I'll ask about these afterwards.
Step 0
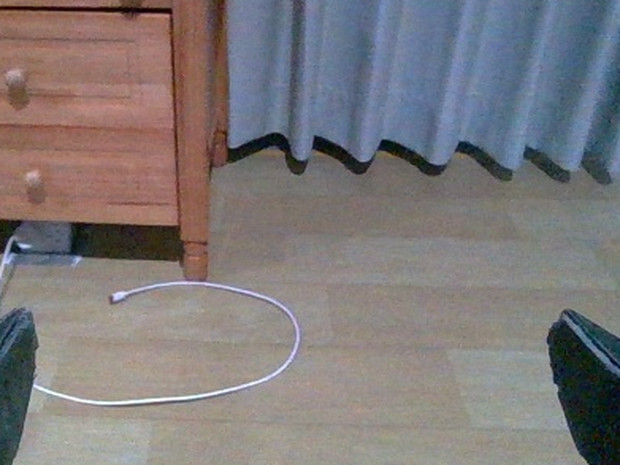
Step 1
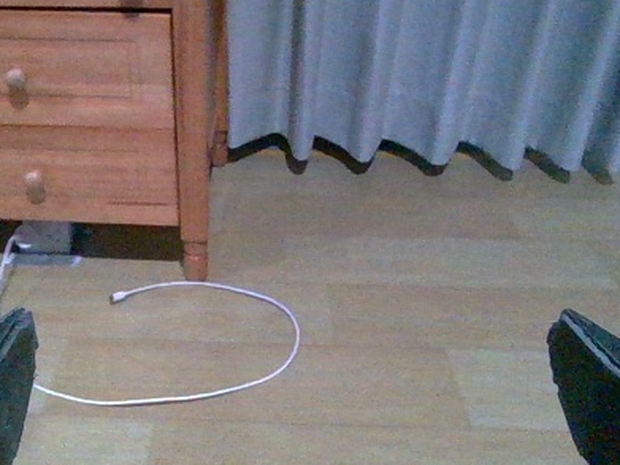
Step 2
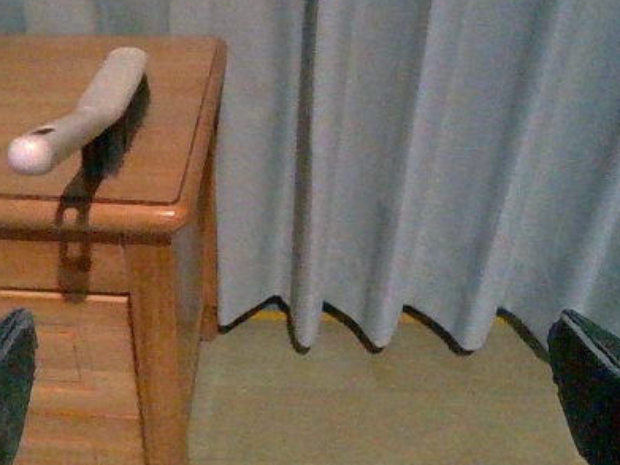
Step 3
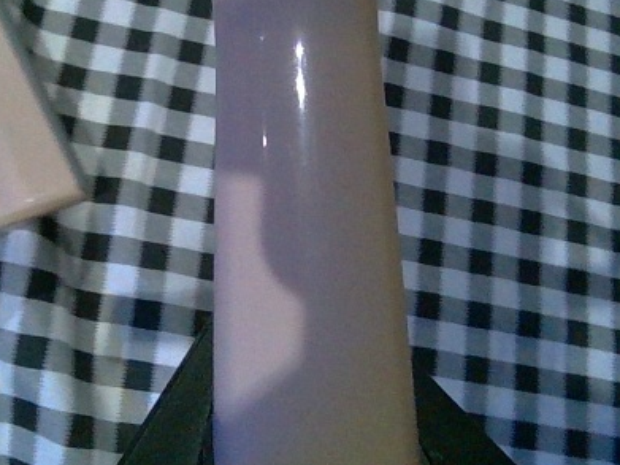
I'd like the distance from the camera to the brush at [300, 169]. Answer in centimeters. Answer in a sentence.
The z-distance from the camera to the brush at [300, 169] is 7.8 centimetres.
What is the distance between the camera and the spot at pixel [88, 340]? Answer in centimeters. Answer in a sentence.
The spot at pixel [88, 340] appears at a camera distance of 23.1 centimetres.
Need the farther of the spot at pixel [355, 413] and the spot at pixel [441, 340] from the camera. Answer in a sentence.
Comparing the spot at pixel [441, 340] and the spot at pixel [355, 413], the more distant object is the spot at pixel [441, 340].
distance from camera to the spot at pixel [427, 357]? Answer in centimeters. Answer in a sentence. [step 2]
The depth of the spot at pixel [427, 357] is 104.9 centimetres.
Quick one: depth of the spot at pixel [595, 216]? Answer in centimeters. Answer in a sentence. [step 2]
In camera coordinates, the spot at pixel [595, 216] has a depth of 97.3 centimetres.
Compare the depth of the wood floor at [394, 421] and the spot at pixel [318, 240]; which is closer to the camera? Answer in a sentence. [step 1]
The wood floor at [394, 421] and the spot at pixel [318, 240] differ in depth, and the closer of them is the wood floor at [394, 421].
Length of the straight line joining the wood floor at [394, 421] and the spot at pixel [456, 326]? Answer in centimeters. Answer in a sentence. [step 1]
Measured in 3D, the distance from the wood floor at [394, 421] to the spot at pixel [456, 326] is 20.2 centimetres.
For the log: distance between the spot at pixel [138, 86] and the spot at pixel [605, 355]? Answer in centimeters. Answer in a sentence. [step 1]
Between the spot at pixel [138, 86] and the spot at pixel [605, 355], the distance is 72.6 centimetres.
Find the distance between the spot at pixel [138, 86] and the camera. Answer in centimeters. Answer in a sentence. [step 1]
Seen from the camera, the spot at pixel [138, 86] lies at a depth of 74.6 centimetres.
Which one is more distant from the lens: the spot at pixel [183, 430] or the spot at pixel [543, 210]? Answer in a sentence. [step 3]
Of the pair the spot at pixel [183, 430] and the spot at pixel [543, 210], the one farther out is the spot at pixel [543, 210].
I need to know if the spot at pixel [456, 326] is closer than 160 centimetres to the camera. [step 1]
yes
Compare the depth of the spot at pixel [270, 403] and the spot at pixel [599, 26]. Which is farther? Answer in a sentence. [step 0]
Of the spot at pixel [270, 403] and the spot at pixel [599, 26], the one farther from the camera is the spot at pixel [599, 26].
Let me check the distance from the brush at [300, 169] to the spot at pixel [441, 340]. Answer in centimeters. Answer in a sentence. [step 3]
The straight-line distance between the brush at [300, 169] and the spot at pixel [441, 340] is 20.6 centimetres.
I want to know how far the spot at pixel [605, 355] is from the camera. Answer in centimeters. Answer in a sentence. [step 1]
The z-distance from the camera to the spot at pixel [605, 355] is 9.3 centimetres.
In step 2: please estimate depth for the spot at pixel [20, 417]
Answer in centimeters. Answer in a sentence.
The spot at pixel [20, 417] is at a depth of 9.4 centimetres.
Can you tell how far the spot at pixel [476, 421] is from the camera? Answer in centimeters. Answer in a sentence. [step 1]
Looking through the camera, the spot at pixel [476, 421] is about 78.3 centimetres away.
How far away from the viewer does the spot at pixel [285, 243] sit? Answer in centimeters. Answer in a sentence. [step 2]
From the lens, the spot at pixel [285, 243] is about 99.2 centimetres away.
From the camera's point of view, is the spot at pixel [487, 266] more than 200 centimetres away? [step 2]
no
